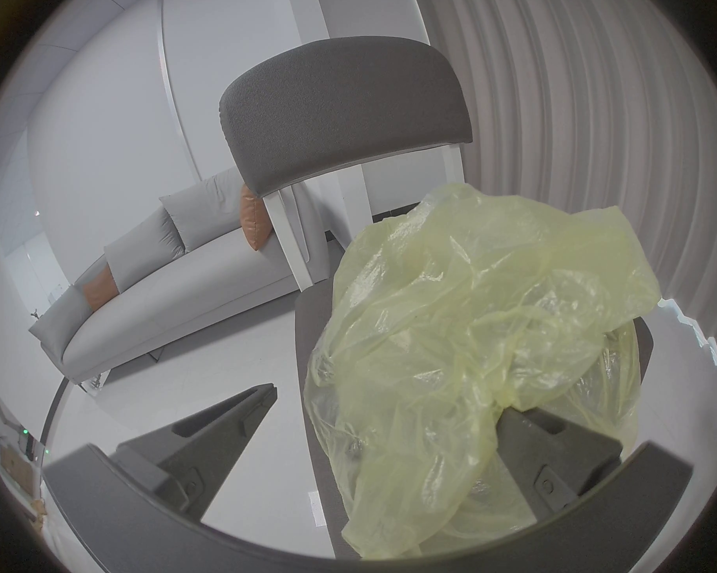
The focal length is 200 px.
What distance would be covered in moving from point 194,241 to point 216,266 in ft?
1.82

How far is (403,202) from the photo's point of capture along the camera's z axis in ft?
5.50

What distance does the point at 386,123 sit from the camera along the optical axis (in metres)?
0.24

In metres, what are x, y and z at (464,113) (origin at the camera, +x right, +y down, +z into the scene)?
(0.183, -0.303, 0.260)

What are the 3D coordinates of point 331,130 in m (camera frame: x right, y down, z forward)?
(-0.037, -0.211, 0.233)

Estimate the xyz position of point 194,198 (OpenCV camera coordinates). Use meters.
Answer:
(-0.975, -0.520, 0.945)

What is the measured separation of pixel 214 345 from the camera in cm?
93.5

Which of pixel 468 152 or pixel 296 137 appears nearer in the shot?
pixel 296 137

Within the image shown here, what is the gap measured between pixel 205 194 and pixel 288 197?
0.71 metres

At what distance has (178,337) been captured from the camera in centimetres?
83.1

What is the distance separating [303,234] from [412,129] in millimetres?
621

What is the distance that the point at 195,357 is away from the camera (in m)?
0.89

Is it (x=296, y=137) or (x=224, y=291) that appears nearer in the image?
(x=296, y=137)

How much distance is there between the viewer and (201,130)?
951 millimetres

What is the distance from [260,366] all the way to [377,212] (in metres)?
1.42

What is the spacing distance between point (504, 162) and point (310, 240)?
56.76 inches

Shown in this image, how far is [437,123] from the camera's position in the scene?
0.26m

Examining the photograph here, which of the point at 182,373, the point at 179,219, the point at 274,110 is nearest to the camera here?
the point at 274,110

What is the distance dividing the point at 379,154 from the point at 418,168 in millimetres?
1598

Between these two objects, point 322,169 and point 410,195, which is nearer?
point 322,169

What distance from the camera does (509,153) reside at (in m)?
1.03

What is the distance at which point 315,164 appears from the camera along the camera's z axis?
0.25 m

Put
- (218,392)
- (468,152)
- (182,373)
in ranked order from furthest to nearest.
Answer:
(468,152) > (182,373) > (218,392)
